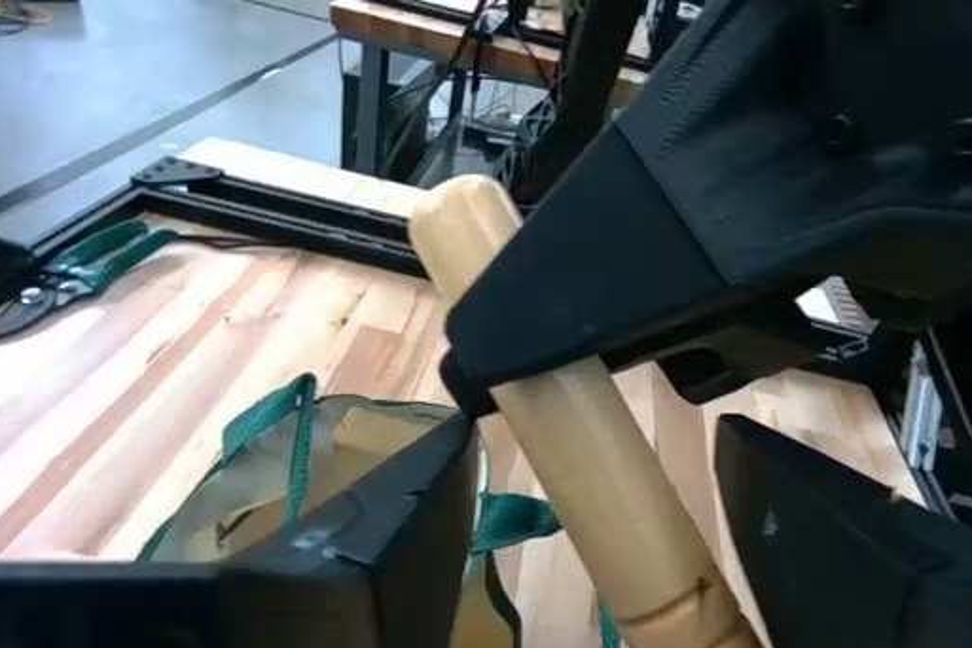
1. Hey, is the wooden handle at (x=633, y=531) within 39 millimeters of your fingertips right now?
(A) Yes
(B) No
A
